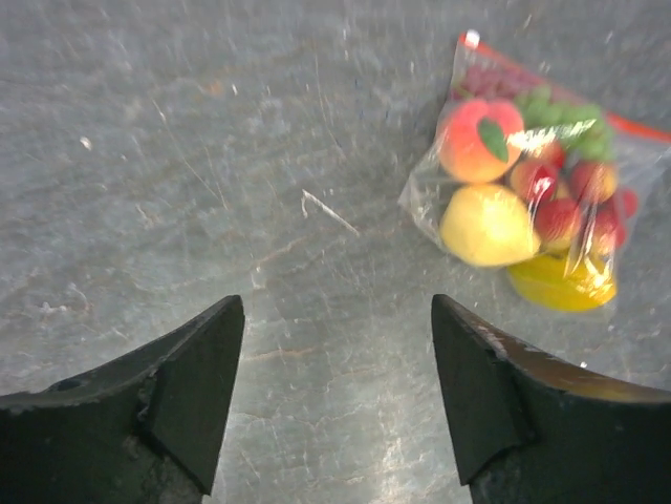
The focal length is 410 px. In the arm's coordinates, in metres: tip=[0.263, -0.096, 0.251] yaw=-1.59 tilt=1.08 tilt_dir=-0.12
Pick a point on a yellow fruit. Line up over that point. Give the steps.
Yellow fruit: pixel (485, 225)
Spot straight below the gripper: (288, 320)
Offset right in the picture ≈ 0.162 m
Offset up in the picture ≈ 0.078 m
Picture right, in the arm's axes = (cos(yaw), sin(yaw)) = (cos(-1.59), sin(-1.59)) = (-0.019, -1.000)
Picture up, in the arm's axes = (-sin(yaw), cos(yaw)) = (1.000, -0.019)
Move = offset right × picture right + offset up × picture up = 0.162 × (-0.019, -1.000) + 0.078 × (1.000, -0.019) = (0.075, -0.163) m
New position = tip + move = (0.263, -0.096) + (0.075, -0.163) = (0.338, -0.259) m
Distance to move = √(0.075² + (-0.163)²) = 0.179 m
Lined up before the move (within 0.02 m)? 0.179 ≥ 0.02, so no
